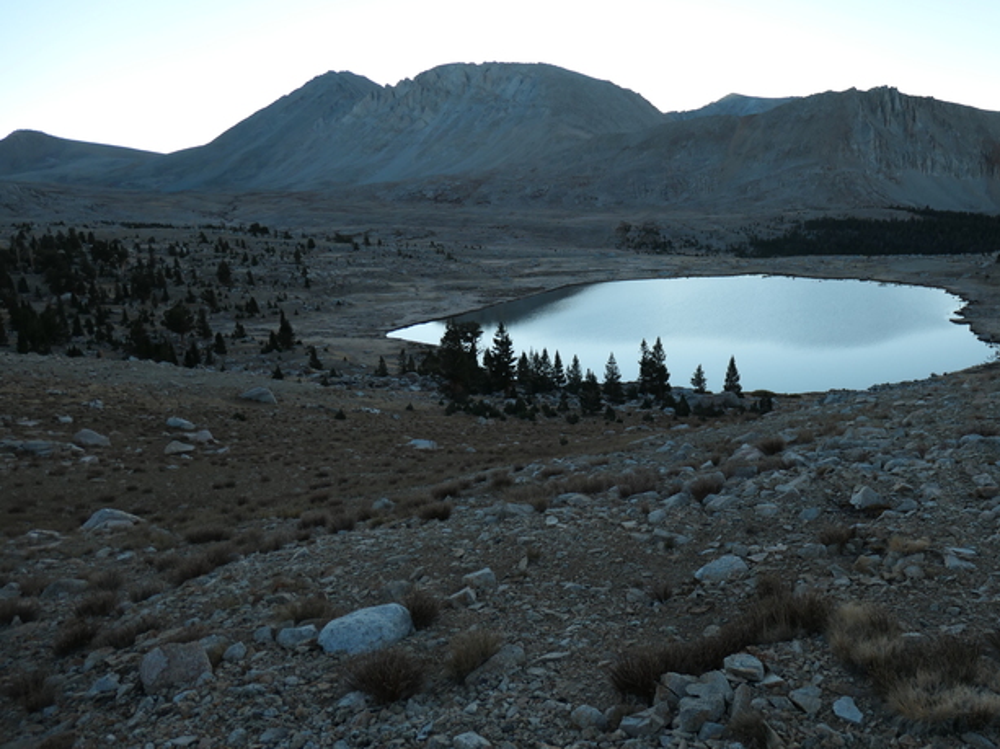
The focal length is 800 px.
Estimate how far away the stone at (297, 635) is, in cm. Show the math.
Edges: (275, 640), (317, 634)
True size ~ 25.1 cm
Size in the image = sqrt((317 - 275)**2 + (640 - 634)**2) = 42 px
Depth = focal length * true size / size in the image = 800 * 25.1 / 42 = 478.1 cm
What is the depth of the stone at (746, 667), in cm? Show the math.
Edges: (723, 660), (765, 672)
True size ~ 24.0 cm
Size in the image = sqrt((765 - 723)**2 + (672 - 660)**2) = 44 px
Depth = focal length * true size / size in the image = 800 * 24.0 / 44 = 436.4 cm
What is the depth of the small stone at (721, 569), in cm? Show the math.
Edges: (694, 577), (745, 561)
True size ~ 38.0 cm
Size in the image = sqrt((745 - 694)**2 + (577 - 561)**2) = 53 px
Depth = focal length * true size / size in the image = 800 * 38.0 / 53 = 573.6 cm
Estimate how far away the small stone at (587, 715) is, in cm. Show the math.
Edges: (569, 718), (606, 718)
True size ~ 17.7 cm
Size in the image = 606 - 569 = 37 px
Depth = focal length * true size / size in the image = 800 * 17.7 / 37 = 382.7 cm
